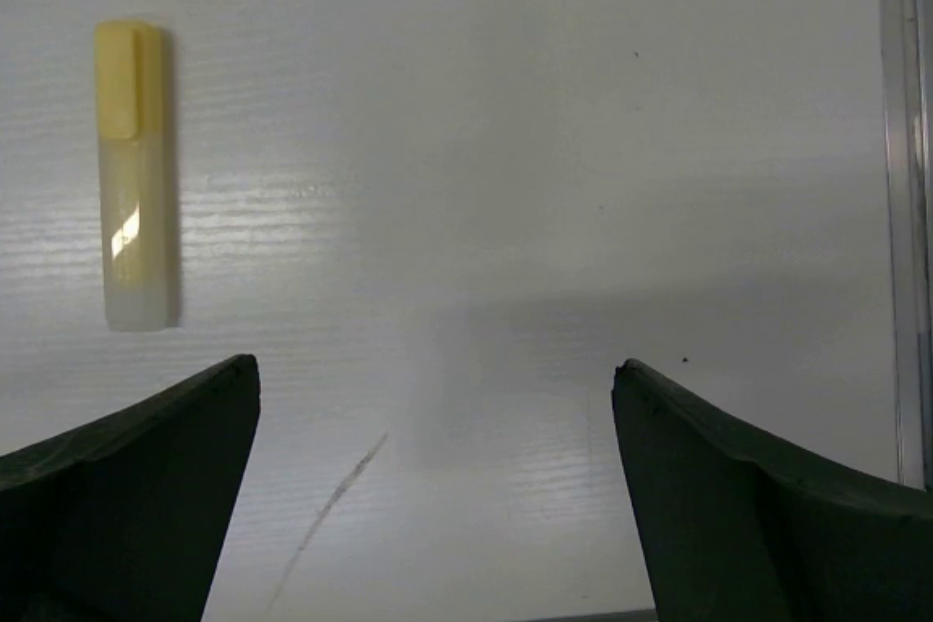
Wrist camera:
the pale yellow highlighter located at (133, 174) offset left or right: 118 mm left
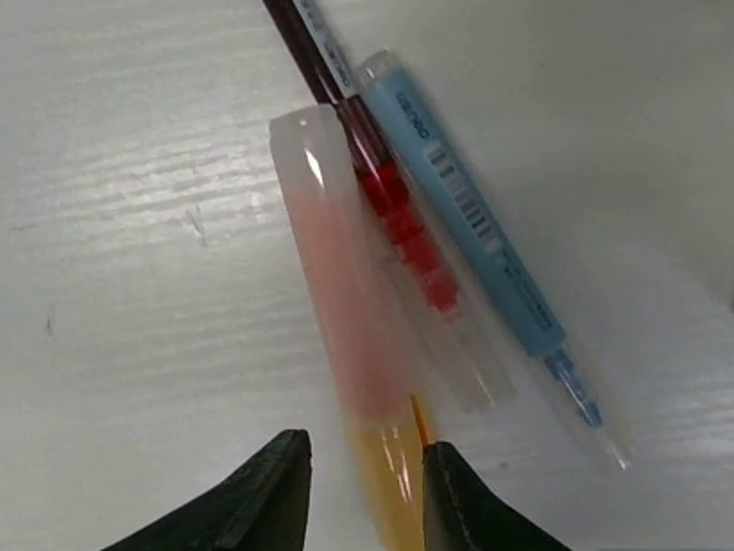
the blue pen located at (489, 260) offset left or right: 30 mm right
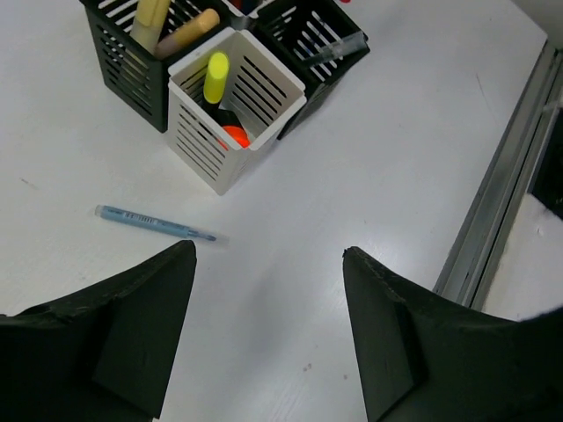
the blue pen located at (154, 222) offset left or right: 108 mm left
